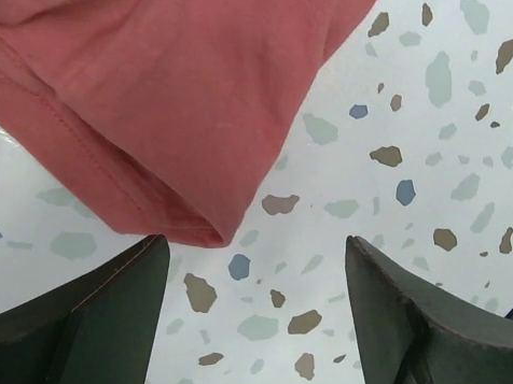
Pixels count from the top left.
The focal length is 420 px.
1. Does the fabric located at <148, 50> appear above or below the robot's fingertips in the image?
Above
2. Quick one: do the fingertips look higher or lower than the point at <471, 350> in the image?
Higher
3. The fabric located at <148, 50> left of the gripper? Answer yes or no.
Yes
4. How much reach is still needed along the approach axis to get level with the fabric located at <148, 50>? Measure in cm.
6.4 cm
